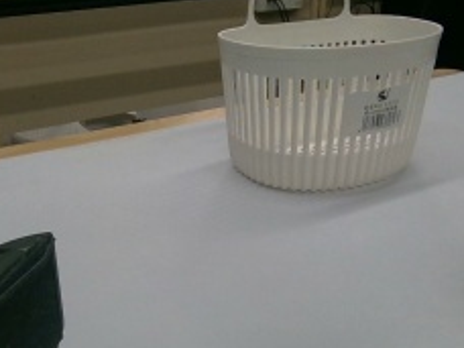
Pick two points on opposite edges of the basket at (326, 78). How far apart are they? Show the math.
Real span ≈ 14.1 cm
Edge pixels: (224, 84), (428, 84)
Apparent span = 428 - 224 = 204 px
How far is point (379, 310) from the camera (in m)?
0.216
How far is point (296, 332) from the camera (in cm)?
20.6
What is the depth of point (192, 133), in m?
0.441
